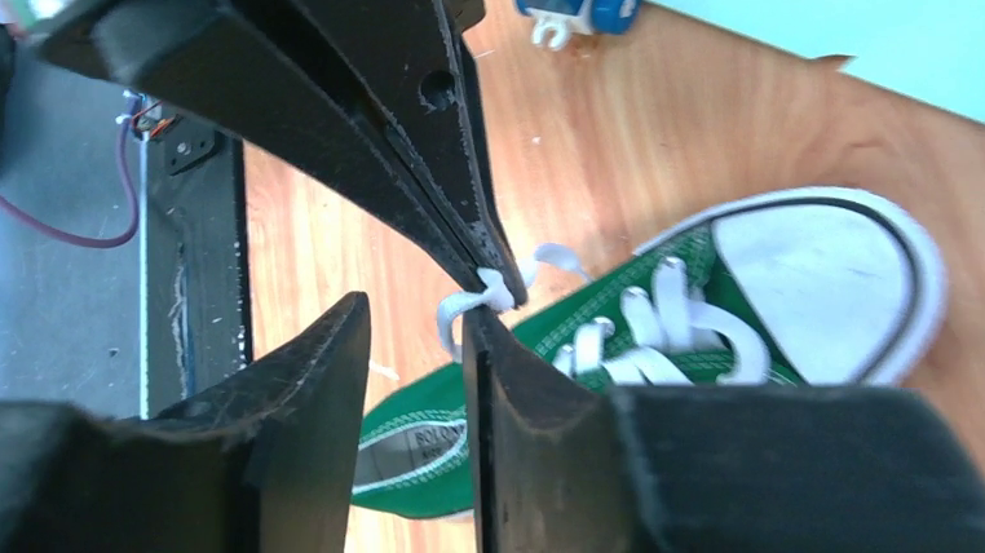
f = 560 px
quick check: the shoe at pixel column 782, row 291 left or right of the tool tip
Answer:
It's right for the shoe at pixel column 782, row 291.
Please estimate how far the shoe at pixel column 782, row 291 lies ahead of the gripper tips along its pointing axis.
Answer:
Still 2.8 cm.
